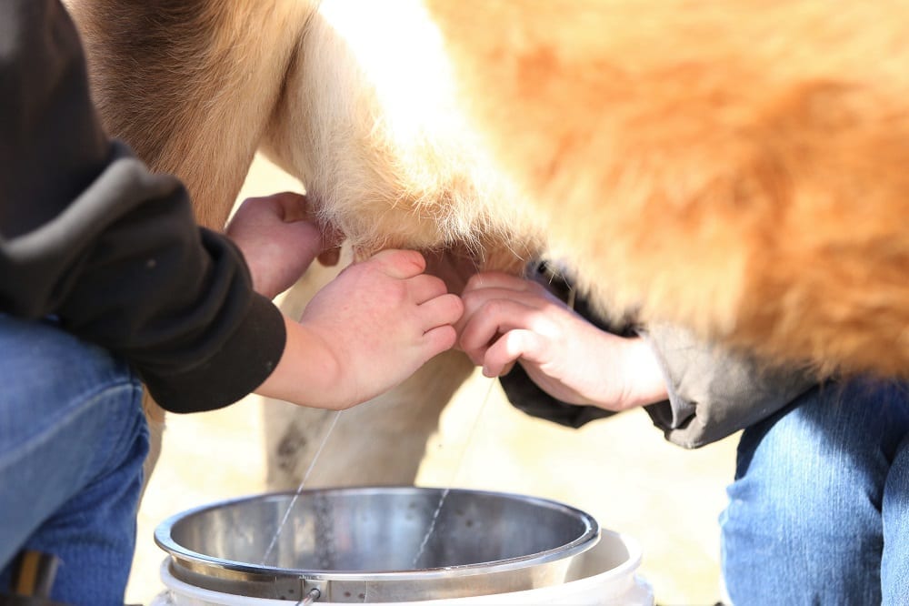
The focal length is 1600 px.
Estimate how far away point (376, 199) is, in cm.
87.6
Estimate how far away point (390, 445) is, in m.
1.175
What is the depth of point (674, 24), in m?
0.700
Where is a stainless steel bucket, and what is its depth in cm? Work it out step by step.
Location: (376, 545)
Edge pixels: (162, 545), (598, 538)
Size in the image = √((598 − 162)² + (545 − 538)²) = 436 px
Actual size ≈ 27.0 cm
Distance = focal length × actual size ÷ size in the image = 1600 × 27.0 ÷ 436 = 99.1 cm
